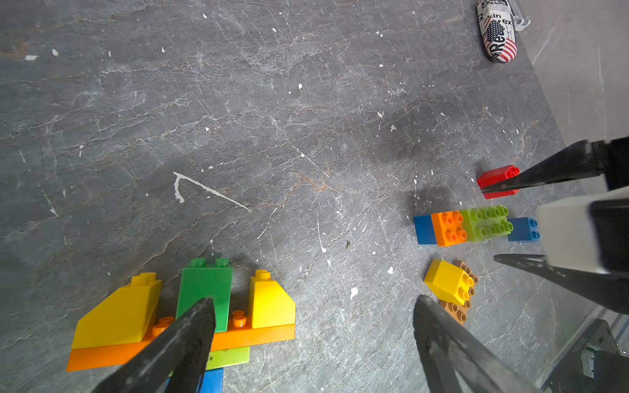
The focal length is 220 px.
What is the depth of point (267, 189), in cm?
20.8
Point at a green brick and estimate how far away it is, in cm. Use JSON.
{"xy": [206, 281], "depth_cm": 14.6}
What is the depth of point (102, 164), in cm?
16.4
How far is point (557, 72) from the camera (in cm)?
51.7
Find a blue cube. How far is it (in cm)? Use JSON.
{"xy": [525, 232], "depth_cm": 31.6}
